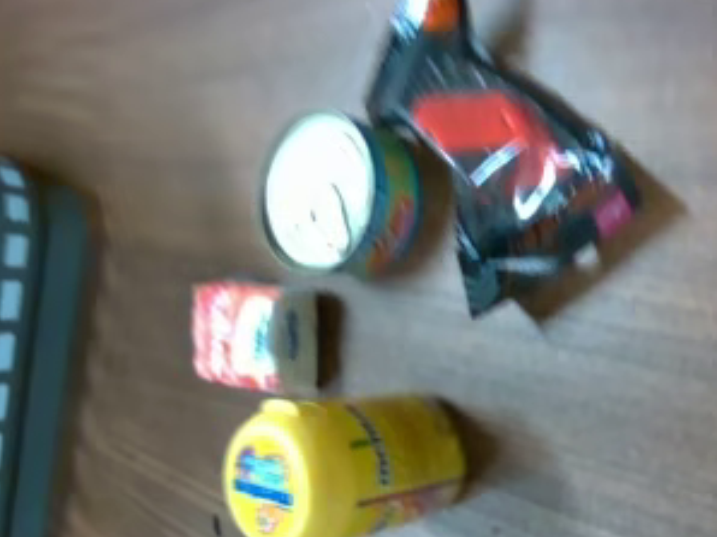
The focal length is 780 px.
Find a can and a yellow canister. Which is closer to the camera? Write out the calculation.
Can: at (342, 176), depth ≈ 34.7 cm
Yellow canister: at (342, 468), depth ≈ 29.1 cm
Comparison: 29.1 < 34.7
Answer: yellow canister
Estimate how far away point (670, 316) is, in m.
0.282
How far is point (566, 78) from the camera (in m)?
0.311
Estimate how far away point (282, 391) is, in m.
0.380
